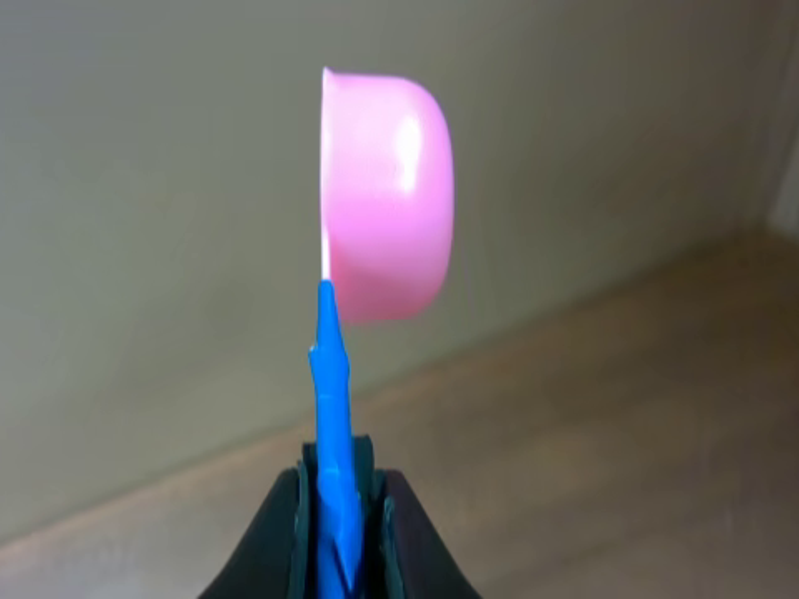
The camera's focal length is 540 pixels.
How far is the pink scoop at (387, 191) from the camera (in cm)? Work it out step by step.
Actual size ~ 6.6 cm
Edge pixels: (387, 77), (387, 318)
Size in the image = 318 - 77 = 241 px
Distance from the camera = focal length * actual size / size in the image = 540 * 6.6 / 241 = 14.8 cm
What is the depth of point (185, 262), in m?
0.450
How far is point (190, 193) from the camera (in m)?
0.413
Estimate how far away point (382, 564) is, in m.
0.075
